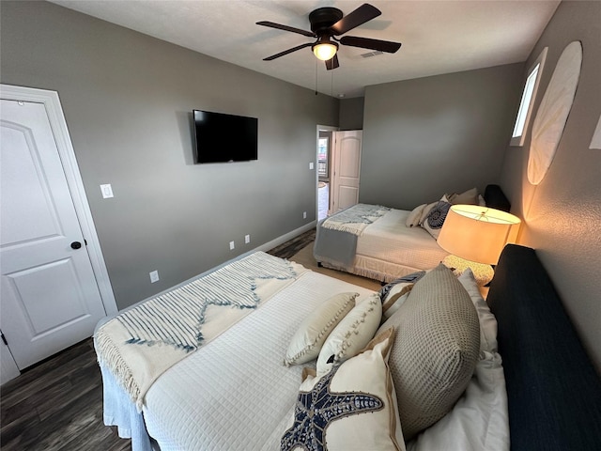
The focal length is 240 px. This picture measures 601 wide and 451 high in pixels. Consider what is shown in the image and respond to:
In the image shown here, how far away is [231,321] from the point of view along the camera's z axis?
143 centimetres

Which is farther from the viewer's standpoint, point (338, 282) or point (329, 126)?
point (329, 126)

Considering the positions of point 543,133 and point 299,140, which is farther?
point 299,140

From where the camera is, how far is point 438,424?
0.74 metres

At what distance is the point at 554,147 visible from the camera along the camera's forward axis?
1.25 m

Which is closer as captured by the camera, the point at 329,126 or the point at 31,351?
the point at 31,351

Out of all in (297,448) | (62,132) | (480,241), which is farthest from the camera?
(62,132)

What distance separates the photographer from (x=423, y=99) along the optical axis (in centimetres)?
361

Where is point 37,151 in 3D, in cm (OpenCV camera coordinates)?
(-186, -52, 170)

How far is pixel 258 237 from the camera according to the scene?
376 centimetres

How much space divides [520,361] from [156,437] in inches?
52.7

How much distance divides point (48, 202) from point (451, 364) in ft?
8.57

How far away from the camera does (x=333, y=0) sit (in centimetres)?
161

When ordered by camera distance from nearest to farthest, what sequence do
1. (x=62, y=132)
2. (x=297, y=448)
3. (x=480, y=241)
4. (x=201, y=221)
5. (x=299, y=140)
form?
(x=297, y=448) → (x=480, y=241) → (x=62, y=132) → (x=201, y=221) → (x=299, y=140)

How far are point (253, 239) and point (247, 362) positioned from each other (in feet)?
8.45

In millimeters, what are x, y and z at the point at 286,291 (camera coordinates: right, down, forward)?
(-97, 472, 1724)

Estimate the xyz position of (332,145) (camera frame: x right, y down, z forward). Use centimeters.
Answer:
(67, -167, 502)

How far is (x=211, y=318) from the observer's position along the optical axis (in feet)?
4.72

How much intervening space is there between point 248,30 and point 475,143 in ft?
10.6

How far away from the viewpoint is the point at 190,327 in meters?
1.36

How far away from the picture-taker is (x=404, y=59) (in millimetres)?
2754

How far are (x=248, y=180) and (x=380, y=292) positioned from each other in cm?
256

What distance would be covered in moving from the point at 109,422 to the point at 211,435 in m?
0.94
